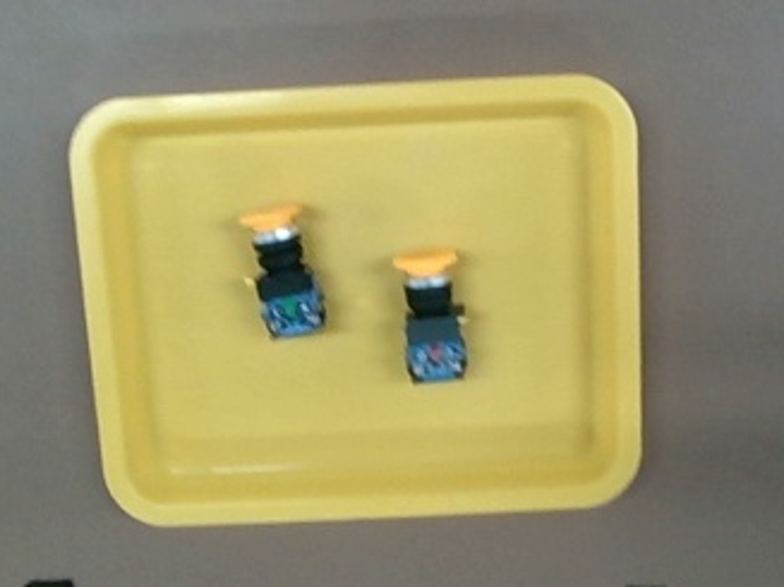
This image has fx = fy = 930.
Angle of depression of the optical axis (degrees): 80
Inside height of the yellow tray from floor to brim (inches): 1
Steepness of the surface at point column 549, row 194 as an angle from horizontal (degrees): 1
